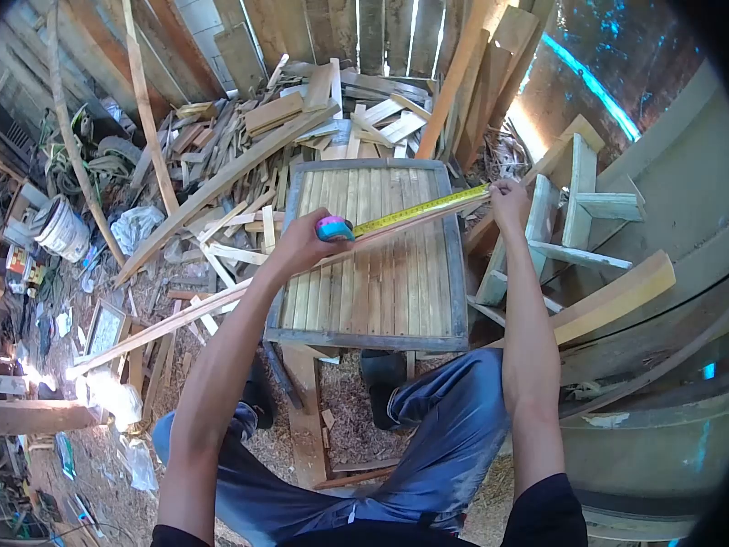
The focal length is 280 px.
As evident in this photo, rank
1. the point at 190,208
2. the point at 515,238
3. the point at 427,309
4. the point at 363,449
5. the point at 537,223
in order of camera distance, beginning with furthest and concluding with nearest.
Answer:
1. the point at 190,208
2. the point at 363,449
3. the point at 537,223
4. the point at 427,309
5. the point at 515,238

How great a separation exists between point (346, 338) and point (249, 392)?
431 mm

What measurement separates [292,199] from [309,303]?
22.6cm

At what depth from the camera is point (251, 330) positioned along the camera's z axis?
0.996 ft

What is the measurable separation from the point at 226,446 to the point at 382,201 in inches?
21.22

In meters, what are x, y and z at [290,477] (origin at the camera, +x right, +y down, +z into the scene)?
(-0.209, 0.618, 0.659)

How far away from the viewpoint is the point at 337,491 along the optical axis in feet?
1.589

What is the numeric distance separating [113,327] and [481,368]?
98.0cm

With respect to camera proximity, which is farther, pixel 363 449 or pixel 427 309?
pixel 363 449

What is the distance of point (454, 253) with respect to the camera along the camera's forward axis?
488 millimetres

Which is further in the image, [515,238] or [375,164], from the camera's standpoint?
[375,164]

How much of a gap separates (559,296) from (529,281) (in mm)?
382

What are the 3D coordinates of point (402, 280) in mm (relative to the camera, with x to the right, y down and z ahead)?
(66, 12, 483)

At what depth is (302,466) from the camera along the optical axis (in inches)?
26.09

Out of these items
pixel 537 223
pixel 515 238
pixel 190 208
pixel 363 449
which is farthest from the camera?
pixel 190 208

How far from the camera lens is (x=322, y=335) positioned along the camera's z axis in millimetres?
440

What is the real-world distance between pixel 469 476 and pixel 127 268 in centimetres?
138.9

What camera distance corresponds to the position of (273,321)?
458 mm

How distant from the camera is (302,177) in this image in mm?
581

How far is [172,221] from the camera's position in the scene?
88.2cm

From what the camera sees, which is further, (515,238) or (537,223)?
(537,223)

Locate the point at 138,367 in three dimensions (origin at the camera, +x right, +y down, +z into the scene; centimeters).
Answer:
(-73.0, 30.3, 65.0)

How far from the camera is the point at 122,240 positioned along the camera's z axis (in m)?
0.994
